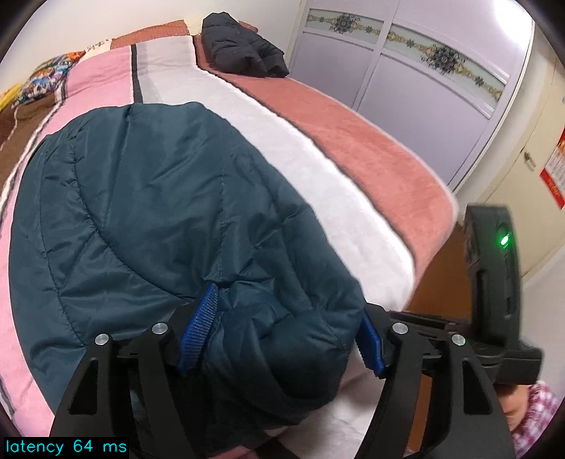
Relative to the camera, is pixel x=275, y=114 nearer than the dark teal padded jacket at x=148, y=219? no
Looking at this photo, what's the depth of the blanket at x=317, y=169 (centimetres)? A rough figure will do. 35 cm
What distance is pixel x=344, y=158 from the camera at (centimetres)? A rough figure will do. 37 cm
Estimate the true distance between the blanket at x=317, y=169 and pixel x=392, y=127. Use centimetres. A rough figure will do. 95 cm
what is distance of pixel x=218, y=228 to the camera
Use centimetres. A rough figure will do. 14 cm
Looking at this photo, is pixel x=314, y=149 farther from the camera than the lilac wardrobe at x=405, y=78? no
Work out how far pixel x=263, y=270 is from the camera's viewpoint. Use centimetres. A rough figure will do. 13 cm
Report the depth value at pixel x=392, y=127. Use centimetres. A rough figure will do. 95 cm
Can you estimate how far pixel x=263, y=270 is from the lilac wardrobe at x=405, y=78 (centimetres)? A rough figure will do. 121 cm
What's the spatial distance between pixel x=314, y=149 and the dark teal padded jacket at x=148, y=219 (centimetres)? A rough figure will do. 33 cm
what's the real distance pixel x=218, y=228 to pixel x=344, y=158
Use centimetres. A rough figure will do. 32 cm
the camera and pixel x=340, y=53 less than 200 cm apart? yes
